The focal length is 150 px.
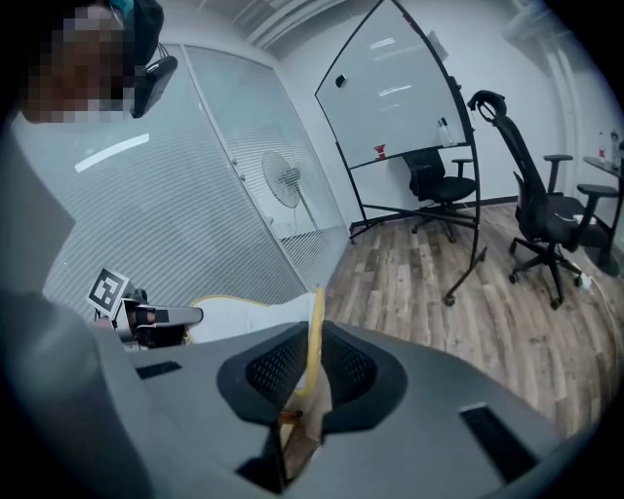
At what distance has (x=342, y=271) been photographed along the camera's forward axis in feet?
4.484

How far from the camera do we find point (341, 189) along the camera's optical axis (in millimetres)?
1837

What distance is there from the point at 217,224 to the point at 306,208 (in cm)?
76.0

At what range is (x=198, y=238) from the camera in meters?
0.593

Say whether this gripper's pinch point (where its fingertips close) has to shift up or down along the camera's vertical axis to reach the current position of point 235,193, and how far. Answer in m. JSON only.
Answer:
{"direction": "up", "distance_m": 0.388}

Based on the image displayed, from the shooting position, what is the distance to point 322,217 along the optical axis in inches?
56.39

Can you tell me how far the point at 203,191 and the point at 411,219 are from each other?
2.035m

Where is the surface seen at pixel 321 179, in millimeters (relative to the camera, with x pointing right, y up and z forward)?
(50, 784, 1538)

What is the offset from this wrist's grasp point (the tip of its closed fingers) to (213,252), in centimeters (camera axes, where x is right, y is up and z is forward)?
(-50.8, 4.0, 53.6)

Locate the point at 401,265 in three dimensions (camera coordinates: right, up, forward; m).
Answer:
(0.696, -0.126, 1.115)

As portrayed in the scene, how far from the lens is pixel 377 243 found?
1526 mm

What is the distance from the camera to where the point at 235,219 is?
0.758m

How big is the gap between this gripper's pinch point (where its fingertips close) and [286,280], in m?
0.902

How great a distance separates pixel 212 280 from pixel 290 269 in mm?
507

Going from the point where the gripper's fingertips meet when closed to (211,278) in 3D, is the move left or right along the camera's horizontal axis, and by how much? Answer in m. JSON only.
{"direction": "left", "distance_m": 0.509}

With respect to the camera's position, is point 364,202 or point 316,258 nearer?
point 316,258

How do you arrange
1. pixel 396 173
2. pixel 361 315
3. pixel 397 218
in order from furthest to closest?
pixel 397 218 > pixel 396 173 > pixel 361 315

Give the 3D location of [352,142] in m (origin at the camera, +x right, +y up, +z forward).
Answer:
(0.333, 1.006, 1.175)

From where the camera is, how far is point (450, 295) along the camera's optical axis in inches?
25.89

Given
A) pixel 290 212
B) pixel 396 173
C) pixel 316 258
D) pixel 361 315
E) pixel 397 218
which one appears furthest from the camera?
pixel 397 218

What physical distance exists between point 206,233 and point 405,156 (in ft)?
5.572

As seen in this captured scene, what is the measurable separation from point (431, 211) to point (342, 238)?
3.600 feet

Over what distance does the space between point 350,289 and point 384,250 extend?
1.816 feet

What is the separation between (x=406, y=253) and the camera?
3.926 feet

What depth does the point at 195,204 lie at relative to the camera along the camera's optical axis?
58.7 centimetres

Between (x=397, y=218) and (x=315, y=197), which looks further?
(x=397, y=218)

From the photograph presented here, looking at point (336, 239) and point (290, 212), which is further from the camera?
point (336, 239)
